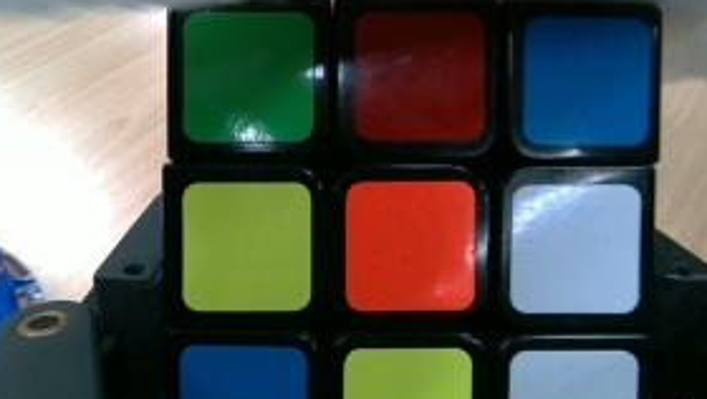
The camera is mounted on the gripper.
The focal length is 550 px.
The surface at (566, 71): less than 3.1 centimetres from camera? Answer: no
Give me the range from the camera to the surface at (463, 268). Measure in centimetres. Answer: approx. 6.7 centimetres
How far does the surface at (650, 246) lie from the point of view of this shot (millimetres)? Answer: approx. 68 millimetres
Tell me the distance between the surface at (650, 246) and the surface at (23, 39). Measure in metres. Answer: approx. 0.431 metres
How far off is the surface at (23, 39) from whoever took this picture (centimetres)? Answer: approx. 38.0 centimetres
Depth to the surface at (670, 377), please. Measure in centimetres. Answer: approx. 7.3 centimetres
